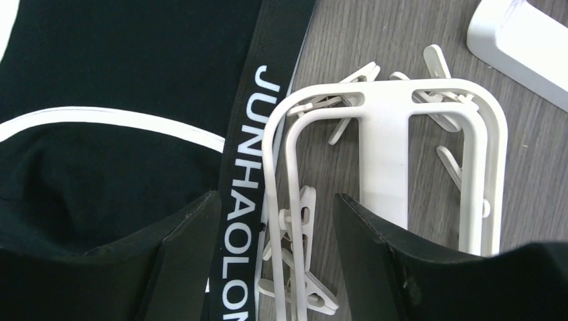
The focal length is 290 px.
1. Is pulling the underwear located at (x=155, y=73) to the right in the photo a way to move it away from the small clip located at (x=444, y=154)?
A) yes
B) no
B
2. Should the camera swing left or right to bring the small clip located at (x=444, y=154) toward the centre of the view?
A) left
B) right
B
